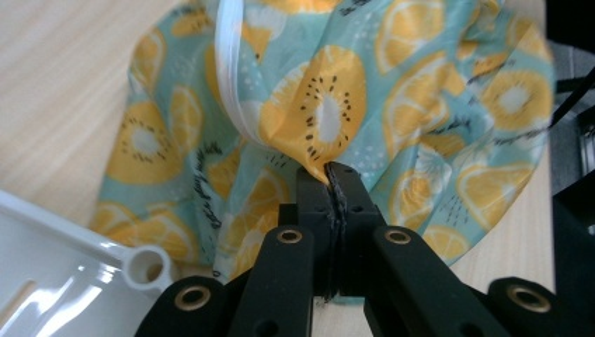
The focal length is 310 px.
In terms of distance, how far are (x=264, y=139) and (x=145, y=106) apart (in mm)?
103

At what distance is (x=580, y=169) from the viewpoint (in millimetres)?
1134

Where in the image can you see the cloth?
(330, 111)

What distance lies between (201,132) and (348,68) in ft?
0.242

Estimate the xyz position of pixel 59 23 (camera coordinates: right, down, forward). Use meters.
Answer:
(-0.154, -0.094, 0.195)

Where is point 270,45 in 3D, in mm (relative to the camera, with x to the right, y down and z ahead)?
(-11, -50, 123)

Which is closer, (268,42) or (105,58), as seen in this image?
(268,42)

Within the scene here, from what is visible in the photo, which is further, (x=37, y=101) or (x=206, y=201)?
(x=37, y=101)

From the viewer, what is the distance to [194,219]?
0.155 m

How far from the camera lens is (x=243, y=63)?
11.4cm

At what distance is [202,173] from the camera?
0.454ft

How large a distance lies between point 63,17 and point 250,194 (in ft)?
0.626

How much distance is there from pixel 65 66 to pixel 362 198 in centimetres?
19.9

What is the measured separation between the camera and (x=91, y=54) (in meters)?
0.190

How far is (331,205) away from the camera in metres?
0.087

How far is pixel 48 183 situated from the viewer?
15.4 centimetres

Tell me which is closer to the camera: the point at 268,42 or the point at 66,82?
the point at 268,42

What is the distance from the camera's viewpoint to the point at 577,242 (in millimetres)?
284
